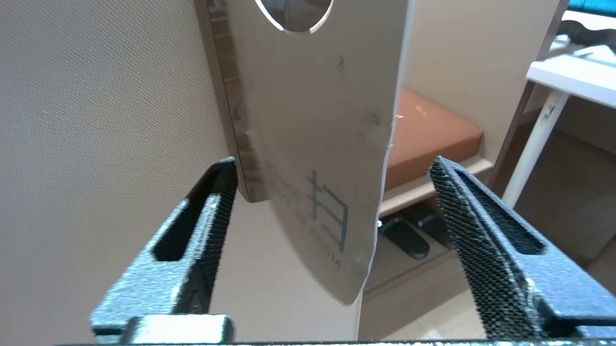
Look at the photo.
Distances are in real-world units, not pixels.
**how far the spot at [446, 103] from the spot at [447, 72]
Roughly is fine. Write numbers in words.**
Ninety-four millimetres

**From where the camera stands, is the spot at [598, 88] or the spot at [224, 77] closer?**
The spot at [224, 77]

**Who is nearer to the camera, the spot at [405, 234] or the spot at [596, 189]?**
The spot at [405, 234]

